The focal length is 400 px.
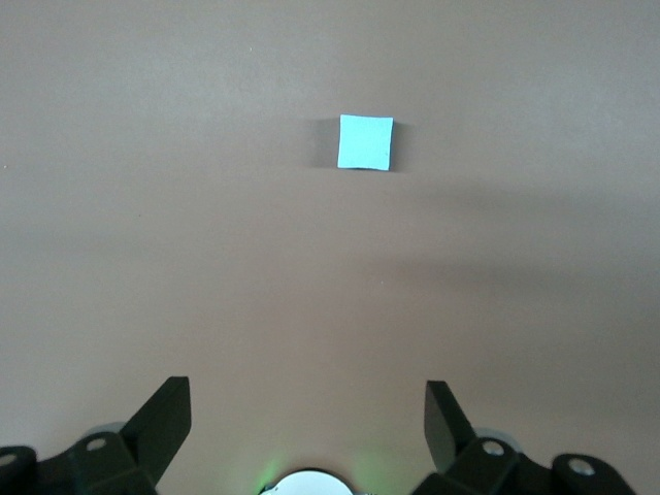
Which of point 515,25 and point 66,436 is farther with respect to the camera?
point 66,436

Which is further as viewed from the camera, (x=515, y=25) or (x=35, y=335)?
(x=35, y=335)

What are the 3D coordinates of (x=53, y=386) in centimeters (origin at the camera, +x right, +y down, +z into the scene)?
(-46.0, 22.0, 65.0)

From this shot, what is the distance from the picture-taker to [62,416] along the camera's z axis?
2.184ft

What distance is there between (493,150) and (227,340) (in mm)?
461

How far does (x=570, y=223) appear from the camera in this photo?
523 mm

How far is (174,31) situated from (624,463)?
0.893 m

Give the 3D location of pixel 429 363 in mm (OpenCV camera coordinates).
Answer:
(143, 166, 593)

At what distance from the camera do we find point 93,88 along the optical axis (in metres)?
0.516

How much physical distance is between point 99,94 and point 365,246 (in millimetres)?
404

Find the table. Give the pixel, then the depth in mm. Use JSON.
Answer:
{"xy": [307, 396], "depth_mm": 623}

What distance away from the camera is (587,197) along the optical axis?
513mm

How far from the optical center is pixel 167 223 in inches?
22.04

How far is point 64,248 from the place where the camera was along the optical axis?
581 mm

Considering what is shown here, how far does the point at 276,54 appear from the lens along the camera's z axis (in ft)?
1.611

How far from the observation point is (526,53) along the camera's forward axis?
47.3 centimetres

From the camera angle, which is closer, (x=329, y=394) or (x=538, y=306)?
(x=538, y=306)

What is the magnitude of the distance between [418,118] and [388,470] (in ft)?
1.802
